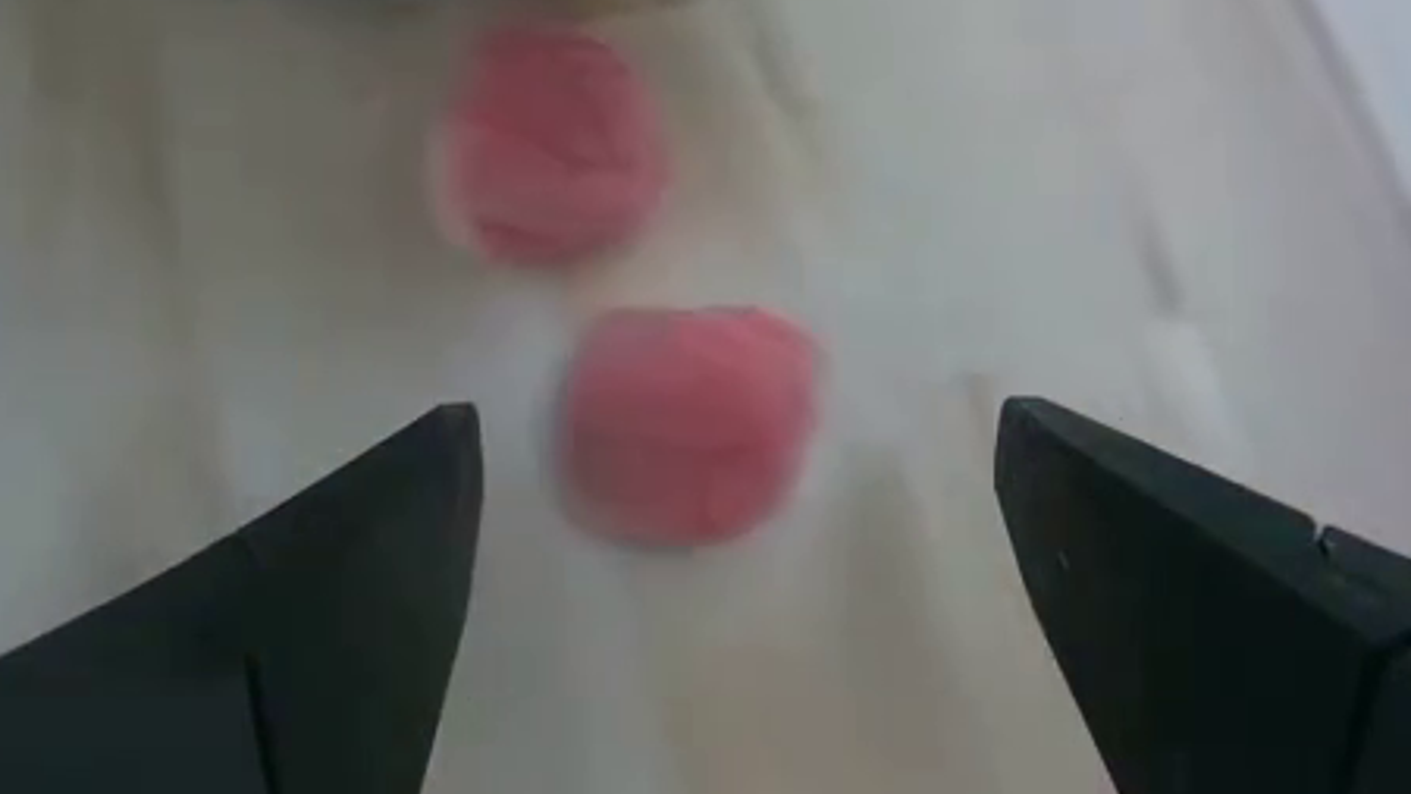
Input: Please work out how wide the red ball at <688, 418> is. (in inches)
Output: Approximately 1.2 in.
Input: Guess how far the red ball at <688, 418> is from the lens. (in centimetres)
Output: Approximately 12.5 cm.
